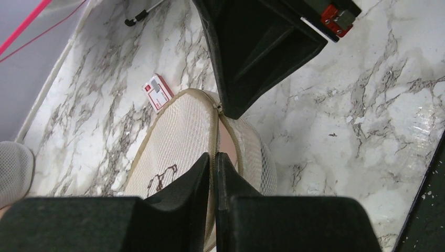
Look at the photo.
Input: How big is the sideways gap from the hand to the pale pink bra @ [227, 142], and which way? Answer in centimetres. Answer in JSON. Count right as positive.
Output: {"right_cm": 1.0}
Input: what depth is the pale pink bra @ [227, 142] at
Answer in centimetres. Answer in JSON.
Output: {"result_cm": 16.3}
